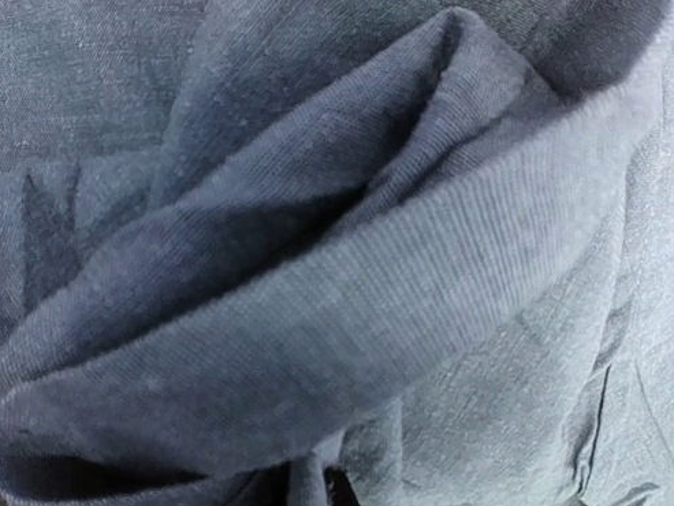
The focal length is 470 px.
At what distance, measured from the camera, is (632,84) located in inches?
3.63

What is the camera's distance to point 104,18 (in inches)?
3.03

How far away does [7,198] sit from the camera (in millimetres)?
71

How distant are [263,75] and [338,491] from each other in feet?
0.262

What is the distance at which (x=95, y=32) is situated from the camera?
76 mm

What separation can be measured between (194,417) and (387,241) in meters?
0.043

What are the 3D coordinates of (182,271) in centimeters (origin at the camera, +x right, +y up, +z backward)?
(-2.6, -0.3, -7.5)

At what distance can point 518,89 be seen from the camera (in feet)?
0.294

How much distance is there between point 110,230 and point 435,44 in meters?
0.072

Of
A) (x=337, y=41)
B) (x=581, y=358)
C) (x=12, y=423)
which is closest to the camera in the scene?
(x=12, y=423)

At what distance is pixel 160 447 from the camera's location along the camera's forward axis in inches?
2.86

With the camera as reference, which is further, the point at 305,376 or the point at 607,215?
the point at 607,215

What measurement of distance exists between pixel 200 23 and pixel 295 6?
1.9cm

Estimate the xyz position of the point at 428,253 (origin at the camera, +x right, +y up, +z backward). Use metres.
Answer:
(0.015, 0.000, -0.075)

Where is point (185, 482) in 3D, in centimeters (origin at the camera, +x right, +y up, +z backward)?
(-2.7, -4.2, -7.6)

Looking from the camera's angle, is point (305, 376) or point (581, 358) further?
point (581, 358)

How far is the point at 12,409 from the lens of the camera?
2.56 inches

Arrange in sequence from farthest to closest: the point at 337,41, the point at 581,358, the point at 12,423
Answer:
1. the point at 581,358
2. the point at 337,41
3. the point at 12,423

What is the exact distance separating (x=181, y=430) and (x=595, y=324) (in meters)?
0.101

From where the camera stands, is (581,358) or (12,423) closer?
(12,423)

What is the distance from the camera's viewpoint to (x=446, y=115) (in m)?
0.081

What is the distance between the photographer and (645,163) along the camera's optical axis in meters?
0.114

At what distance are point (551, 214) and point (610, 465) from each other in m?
0.114
